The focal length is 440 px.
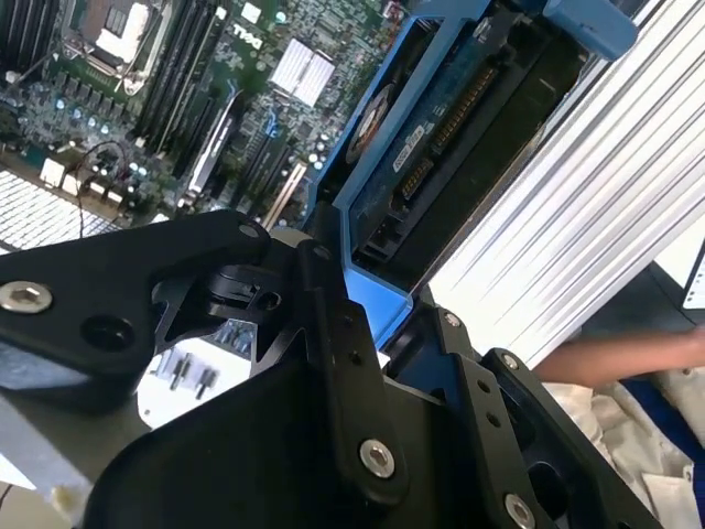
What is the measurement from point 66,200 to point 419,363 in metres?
0.423

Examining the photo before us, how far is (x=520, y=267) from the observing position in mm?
512

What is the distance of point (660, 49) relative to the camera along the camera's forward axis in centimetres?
39.9

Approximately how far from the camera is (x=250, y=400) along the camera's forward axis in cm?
7.2

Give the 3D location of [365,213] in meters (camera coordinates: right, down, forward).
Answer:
(0.004, -0.016, 0.137)

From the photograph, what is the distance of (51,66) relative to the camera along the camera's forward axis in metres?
0.386

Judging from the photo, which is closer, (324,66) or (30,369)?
(30,369)

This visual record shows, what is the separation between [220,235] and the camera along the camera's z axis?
0.099 meters

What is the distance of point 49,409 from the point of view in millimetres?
62

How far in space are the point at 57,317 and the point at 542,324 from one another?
1.875 ft

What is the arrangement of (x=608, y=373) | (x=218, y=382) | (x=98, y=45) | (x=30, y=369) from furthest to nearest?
(x=608, y=373) > (x=218, y=382) > (x=98, y=45) > (x=30, y=369)

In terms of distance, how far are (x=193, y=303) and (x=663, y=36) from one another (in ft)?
1.602

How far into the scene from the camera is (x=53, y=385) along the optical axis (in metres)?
0.061

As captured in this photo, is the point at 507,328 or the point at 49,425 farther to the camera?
the point at 507,328

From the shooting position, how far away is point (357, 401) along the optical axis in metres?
0.072

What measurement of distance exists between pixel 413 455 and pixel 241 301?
5.1cm

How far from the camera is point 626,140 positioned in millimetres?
439

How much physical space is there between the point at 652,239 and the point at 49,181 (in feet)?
2.099

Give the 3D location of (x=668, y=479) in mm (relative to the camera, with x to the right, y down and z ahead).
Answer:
(464, 317, 634)

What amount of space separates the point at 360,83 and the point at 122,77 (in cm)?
21.3

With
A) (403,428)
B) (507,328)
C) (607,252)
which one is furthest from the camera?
(507,328)

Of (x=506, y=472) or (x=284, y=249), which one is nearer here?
(x=506, y=472)

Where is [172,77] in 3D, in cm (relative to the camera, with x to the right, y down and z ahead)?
(-16.0, -16.6, 38.6)
